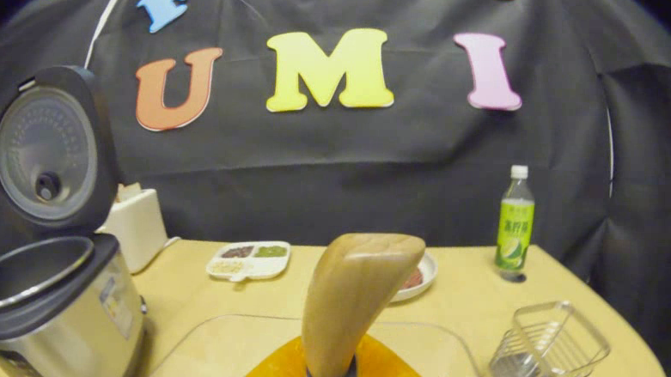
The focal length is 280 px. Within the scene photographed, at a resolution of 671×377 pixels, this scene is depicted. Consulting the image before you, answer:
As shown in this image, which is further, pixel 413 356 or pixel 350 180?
pixel 350 180

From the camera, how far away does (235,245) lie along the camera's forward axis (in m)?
0.595

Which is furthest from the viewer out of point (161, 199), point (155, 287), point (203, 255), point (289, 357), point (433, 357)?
point (161, 199)

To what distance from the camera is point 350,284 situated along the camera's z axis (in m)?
0.076

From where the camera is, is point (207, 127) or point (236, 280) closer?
point (236, 280)

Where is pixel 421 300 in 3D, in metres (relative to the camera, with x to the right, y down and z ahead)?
(0.132, 0.188, 0.365)

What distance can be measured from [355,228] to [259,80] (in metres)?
0.549

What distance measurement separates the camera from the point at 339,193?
73.9 cm

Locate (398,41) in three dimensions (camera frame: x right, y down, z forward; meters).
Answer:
(0.184, -0.503, 0.691)

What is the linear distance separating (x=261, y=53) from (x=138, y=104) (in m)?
0.410

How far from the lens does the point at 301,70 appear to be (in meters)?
0.728

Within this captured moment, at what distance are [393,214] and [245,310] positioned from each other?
1.617 ft

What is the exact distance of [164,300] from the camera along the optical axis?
0.353 metres

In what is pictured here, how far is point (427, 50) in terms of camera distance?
0.680 m

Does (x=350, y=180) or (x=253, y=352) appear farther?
(x=350, y=180)

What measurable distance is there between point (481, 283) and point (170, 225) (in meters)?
0.773

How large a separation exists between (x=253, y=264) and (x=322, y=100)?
52.0 cm

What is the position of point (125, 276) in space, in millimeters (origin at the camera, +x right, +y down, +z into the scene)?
(-236, 102, 224)

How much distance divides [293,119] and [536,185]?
0.725 metres

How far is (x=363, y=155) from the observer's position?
2.381 feet

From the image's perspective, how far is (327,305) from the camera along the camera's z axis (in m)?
0.078

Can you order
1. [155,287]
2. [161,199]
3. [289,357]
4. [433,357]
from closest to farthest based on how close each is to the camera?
[289,357] → [433,357] → [155,287] → [161,199]

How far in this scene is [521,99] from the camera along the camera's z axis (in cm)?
63.6
